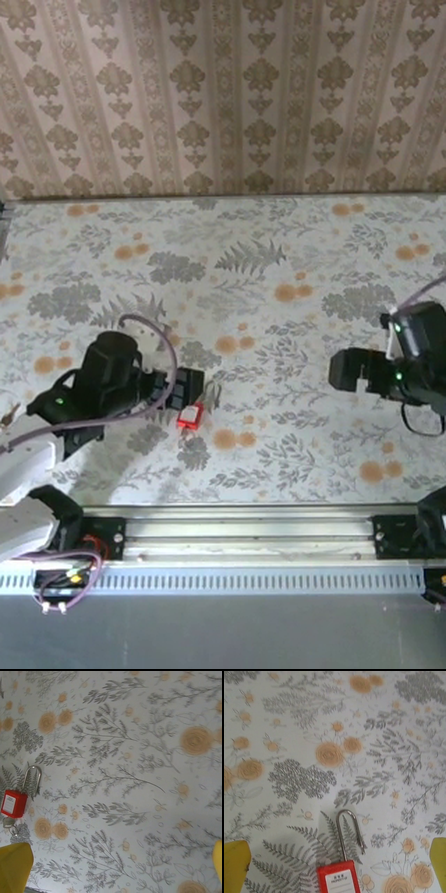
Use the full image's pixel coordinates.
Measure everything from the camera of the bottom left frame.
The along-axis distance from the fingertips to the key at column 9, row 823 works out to 207 mm.
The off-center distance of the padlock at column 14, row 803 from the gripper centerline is 195 mm to the left.
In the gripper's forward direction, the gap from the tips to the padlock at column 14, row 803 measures 213 mm.
